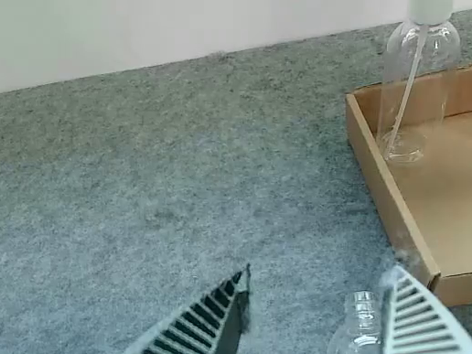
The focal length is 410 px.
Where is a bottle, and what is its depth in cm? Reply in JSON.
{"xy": [423, 45], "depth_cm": 22.9}
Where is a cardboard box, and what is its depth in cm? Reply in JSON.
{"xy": [468, 210], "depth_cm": 26.6}
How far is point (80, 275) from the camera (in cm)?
28.1
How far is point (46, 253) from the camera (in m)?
0.296
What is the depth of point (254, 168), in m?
0.315
